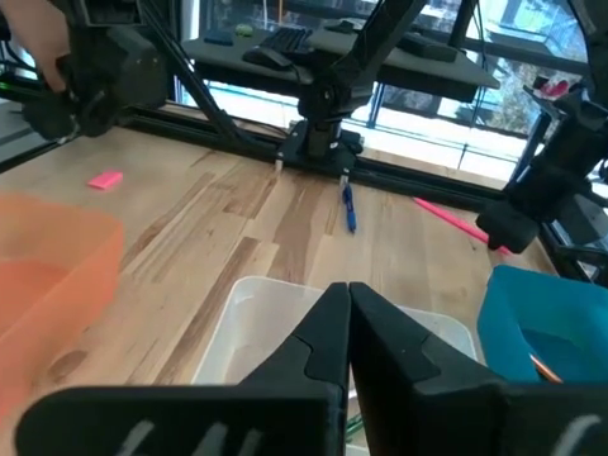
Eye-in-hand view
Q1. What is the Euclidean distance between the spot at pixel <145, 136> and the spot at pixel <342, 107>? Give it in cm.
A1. ~33.1cm

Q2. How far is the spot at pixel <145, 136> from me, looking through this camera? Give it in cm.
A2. ~68.6cm

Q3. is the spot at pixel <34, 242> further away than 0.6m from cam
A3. No

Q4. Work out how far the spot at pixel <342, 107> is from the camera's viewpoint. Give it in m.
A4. ~0.610m

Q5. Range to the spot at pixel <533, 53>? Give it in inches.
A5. ~119.1in

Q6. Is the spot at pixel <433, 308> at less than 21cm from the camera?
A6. No

